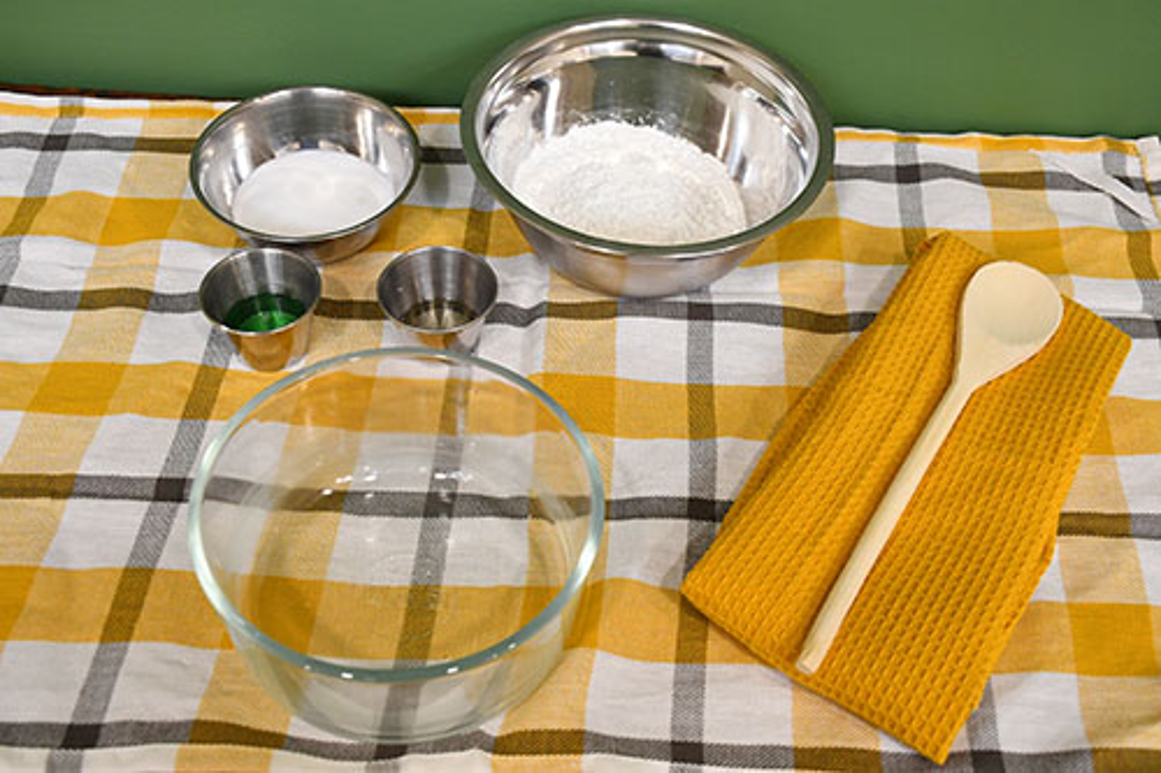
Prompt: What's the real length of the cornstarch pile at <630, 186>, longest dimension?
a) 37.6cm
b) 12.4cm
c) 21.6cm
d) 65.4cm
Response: b) 12.4cm

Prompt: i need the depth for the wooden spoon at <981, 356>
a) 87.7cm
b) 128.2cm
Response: a) 87.7cm

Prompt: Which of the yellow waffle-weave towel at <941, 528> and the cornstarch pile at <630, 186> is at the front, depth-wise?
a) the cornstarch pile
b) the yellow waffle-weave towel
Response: b) the yellow waffle-weave towel

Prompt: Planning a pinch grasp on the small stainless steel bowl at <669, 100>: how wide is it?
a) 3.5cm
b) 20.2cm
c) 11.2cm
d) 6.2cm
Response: b) 20.2cm

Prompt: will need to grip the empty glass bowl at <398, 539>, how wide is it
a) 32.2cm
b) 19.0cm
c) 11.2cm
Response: b) 19.0cm

